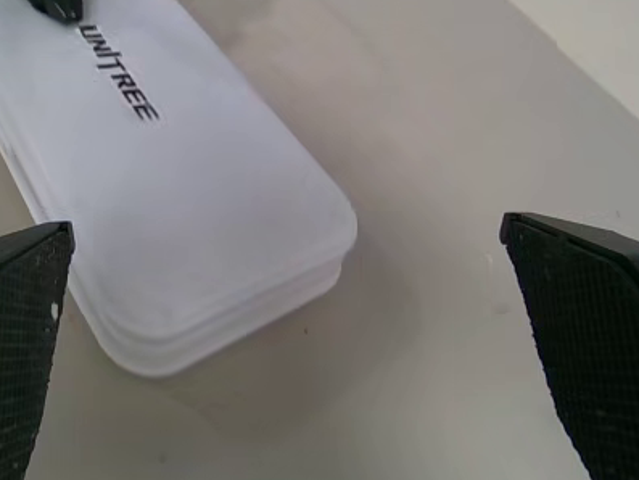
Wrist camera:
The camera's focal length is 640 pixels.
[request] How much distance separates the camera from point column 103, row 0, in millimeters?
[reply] Roughly 250 millimeters.
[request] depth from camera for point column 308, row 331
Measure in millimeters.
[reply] Roughly 217 millimeters.
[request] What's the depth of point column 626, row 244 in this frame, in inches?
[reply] Roughly 3.3 inches.
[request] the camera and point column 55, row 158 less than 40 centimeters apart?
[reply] Yes.
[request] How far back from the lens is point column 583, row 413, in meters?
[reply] Roughly 0.085 meters.
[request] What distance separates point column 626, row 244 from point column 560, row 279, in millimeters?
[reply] Roughly 10 millimeters.
